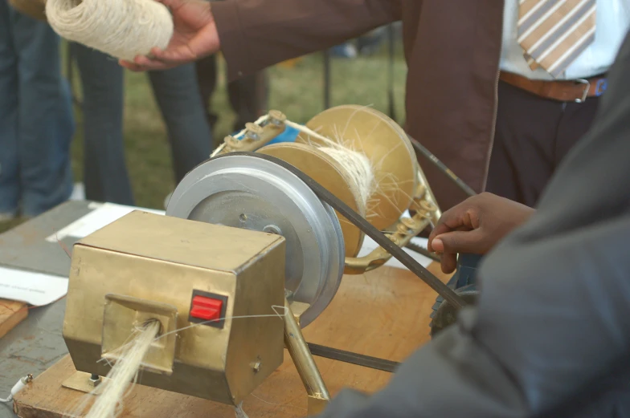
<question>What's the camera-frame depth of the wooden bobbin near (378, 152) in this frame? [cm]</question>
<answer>144.5</answer>
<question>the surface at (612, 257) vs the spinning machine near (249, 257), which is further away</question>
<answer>spinning machine near (249, 257)</answer>
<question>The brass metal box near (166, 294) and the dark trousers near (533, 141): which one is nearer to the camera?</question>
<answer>brass metal box</answer>
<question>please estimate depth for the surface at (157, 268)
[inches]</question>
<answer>41.9</answer>
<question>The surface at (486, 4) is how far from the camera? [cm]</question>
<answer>152.8</answer>
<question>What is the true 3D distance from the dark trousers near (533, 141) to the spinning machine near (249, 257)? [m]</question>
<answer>0.708</answer>
